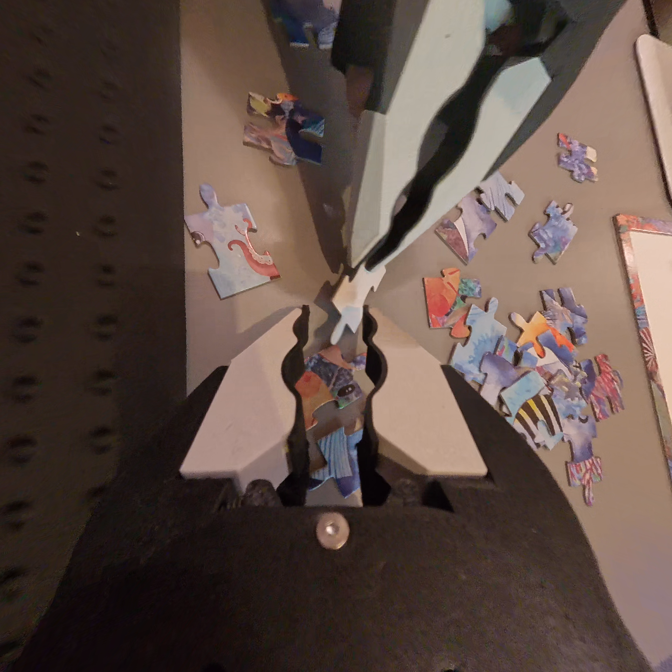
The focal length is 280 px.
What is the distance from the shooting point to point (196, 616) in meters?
0.040

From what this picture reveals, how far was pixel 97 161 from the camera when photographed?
0.122m

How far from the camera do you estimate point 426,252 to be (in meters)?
0.193

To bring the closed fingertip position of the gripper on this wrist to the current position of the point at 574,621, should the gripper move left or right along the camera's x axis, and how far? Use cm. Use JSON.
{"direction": "right", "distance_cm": 3.3}

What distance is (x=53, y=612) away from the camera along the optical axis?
43 millimetres

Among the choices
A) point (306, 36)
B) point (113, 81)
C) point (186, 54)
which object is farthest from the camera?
point (306, 36)

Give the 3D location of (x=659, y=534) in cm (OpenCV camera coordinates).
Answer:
(25.0, 15.3, 21.8)

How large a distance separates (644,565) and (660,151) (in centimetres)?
39.6

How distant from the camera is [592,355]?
22.6 cm

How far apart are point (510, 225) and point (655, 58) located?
33.9 centimetres

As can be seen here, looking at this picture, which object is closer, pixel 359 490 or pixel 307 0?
pixel 359 490

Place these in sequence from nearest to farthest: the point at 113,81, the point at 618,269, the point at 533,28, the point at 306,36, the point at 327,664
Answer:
1. the point at 327,664
2. the point at 533,28
3. the point at 113,81
4. the point at 306,36
5. the point at 618,269

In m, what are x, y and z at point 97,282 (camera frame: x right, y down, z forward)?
(-0.097, -0.022, 0.115)

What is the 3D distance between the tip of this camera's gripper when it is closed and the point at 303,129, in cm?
11.9

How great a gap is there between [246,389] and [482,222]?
0.211 metres

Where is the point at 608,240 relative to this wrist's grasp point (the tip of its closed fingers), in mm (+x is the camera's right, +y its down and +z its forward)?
(245, -71, 102)

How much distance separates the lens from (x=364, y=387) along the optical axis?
16.4cm

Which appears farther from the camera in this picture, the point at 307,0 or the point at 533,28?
the point at 307,0

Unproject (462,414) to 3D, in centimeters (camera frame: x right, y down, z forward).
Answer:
(3.4, 2.1, 7.6)

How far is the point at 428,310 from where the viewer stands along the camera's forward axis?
185 mm

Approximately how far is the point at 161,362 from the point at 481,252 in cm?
21.4

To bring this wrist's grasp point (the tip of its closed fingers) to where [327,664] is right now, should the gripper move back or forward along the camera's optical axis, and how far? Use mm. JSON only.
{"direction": "back", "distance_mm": 116}

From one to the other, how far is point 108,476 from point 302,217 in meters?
0.154

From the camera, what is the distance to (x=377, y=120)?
0.100 meters

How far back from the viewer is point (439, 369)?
0.092 metres

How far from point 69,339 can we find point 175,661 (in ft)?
0.386

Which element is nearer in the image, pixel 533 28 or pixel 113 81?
pixel 533 28
